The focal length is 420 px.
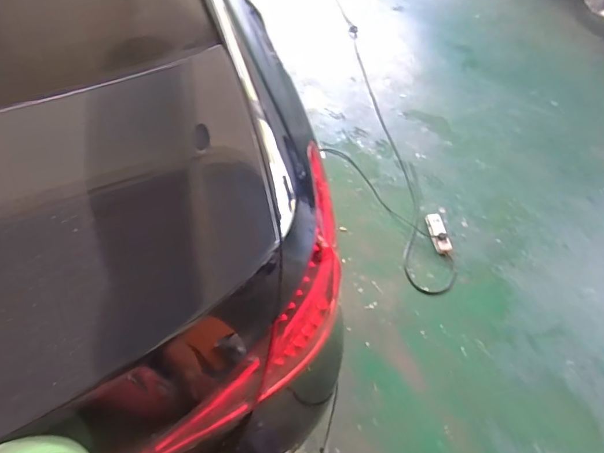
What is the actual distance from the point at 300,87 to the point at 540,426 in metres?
1.690

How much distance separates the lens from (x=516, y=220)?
1844 millimetres

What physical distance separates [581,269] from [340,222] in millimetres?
910

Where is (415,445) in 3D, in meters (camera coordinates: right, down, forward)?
(0.336, 0.671, 1.329)

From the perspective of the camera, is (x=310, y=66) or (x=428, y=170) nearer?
(x=428, y=170)

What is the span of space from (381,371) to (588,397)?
2.164 feet

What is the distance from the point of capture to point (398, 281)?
1.656 metres

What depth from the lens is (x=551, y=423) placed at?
1.435 metres

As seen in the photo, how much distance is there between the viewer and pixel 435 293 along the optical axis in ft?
5.394

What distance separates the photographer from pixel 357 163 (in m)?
1.949

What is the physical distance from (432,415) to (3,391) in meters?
1.315

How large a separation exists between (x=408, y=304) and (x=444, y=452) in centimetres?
48.7

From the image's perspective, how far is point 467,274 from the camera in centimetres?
169.9

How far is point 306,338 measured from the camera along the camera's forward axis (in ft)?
2.182

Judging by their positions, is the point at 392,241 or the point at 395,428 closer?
the point at 395,428

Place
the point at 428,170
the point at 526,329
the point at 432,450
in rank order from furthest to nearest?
the point at 428,170, the point at 526,329, the point at 432,450

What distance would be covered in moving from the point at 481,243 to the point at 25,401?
1.720 m

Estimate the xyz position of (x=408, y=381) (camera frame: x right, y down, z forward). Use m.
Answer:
(0.341, 0.514, 1.442)

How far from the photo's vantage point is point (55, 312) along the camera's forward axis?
405 millimetres

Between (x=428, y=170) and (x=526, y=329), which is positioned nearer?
(x=526, y=329)

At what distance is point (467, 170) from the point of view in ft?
6.471

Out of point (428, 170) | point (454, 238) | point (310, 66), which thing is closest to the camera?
point (454, 238)

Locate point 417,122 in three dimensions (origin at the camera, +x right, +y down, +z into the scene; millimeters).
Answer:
(527, -490, 2109)
